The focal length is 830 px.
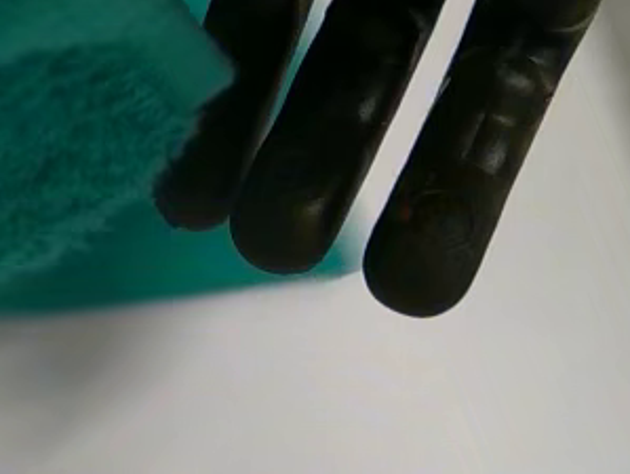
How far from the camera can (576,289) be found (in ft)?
1.702

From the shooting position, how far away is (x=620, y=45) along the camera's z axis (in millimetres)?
647

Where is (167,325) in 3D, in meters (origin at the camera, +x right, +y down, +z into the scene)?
(-0.053, 0.032, 0.296)

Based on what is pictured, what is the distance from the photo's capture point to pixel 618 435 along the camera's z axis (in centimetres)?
52.1

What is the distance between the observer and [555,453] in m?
0.471

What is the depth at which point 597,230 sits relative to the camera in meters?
0.552

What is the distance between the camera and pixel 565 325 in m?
0.501

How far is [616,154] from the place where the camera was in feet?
1.956

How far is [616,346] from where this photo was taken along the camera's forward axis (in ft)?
1.770

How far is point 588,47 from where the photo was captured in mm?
603
